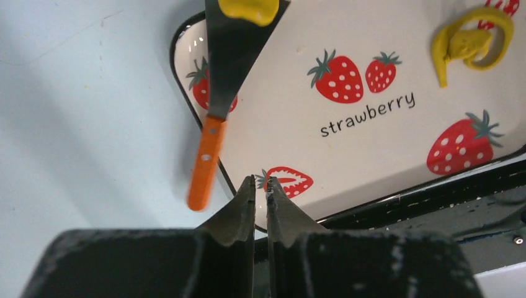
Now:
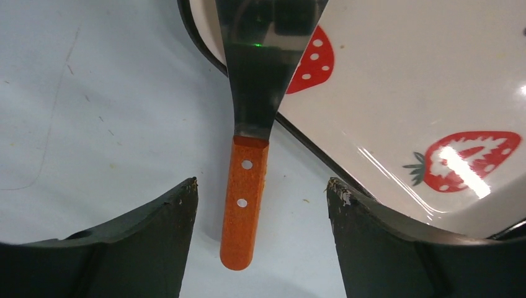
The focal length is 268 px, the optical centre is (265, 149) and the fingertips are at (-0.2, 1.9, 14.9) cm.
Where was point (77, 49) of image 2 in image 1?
[114, 17]
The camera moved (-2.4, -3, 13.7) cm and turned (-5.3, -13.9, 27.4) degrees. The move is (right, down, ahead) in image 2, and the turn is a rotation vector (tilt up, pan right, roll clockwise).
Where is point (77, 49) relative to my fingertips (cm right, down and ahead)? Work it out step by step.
Match in image 1: (114, 17)
Lens distortion: small
With the camera's turn undone = (114, 17) rotated by (5.3, 13.9, -27.4) degrees = (141, 68)
Disparity in x = 141 − 77 = 64 px
Pixels from centre = 141 − 265 = -124 px
Depth = (focal length × move right − pixels from centre × move ahead) / disparity = (268 × (-2.4) − (-124) × 13.7) / 64 = (-643.2 − (-1698.8)) / 64 = 1055.6 / 64 = 16.5 cm
Right of the camera ≈ -11.7 cm
Down from the camera ≈ -6.2 cm
From the fingertips = (right, down, depth) − fingertips = (-11.7, -6.2, 16.5) − (-0.2, 1.9, 14.9) = (-11.5, -8.1, 1.6) cm
Would the fingertips close on that exact spot? no
